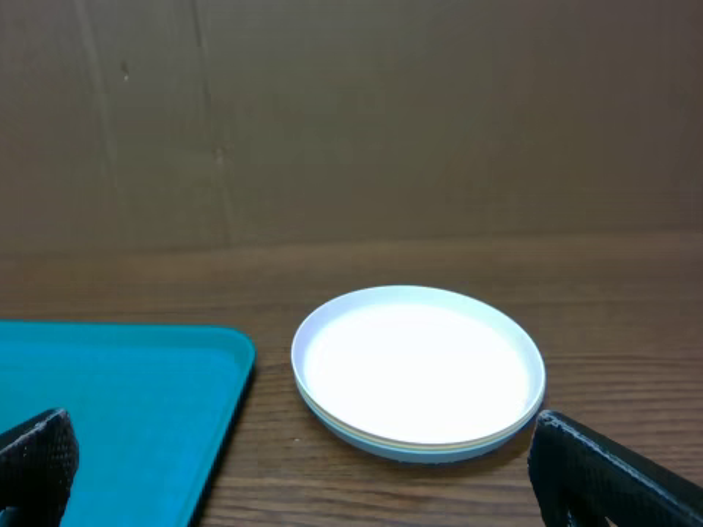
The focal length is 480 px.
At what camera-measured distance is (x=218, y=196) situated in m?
0.612

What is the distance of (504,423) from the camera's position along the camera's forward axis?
0.331 m

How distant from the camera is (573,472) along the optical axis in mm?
84

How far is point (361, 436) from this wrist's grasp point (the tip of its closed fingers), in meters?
0.226

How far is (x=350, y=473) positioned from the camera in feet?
1.007

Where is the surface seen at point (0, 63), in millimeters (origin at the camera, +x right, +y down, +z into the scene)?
(-433, -248, 539)

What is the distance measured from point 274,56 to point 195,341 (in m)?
0.336

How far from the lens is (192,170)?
0.598 m

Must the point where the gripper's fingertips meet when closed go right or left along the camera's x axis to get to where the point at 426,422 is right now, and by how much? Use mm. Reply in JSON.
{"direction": "right", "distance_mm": 62}

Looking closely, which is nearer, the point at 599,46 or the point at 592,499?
the point at 592,499

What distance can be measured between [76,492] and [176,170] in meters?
0.413

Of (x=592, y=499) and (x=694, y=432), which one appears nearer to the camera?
(x=592, y=499)

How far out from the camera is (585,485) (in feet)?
0.267

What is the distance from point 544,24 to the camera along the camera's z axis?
0.526 meters

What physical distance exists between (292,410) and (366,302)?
0.418 feet

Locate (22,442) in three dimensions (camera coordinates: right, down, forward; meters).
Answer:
(-0.054, 0.030, 0.073)

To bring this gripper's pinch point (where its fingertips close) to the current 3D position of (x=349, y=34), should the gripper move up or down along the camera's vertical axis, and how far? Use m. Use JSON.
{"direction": "up", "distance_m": 0.290}

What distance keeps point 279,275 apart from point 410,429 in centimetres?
27.9

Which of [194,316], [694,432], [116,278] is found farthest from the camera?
[116,278]

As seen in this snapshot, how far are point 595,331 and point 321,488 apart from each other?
0.927 ft

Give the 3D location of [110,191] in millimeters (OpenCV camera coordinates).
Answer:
(-325, -98, 610)

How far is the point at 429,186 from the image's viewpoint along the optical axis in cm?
60.5

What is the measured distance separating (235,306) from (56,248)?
0.346m

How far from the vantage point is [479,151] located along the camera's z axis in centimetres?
58.7

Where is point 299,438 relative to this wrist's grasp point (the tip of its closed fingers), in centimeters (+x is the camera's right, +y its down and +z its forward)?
(-2.7, 8.9, 23.9)

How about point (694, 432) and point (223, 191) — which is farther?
point (223, 191)

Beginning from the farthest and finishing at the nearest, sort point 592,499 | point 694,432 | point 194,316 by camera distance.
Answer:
point 194,316, point 694,432, point 592,499
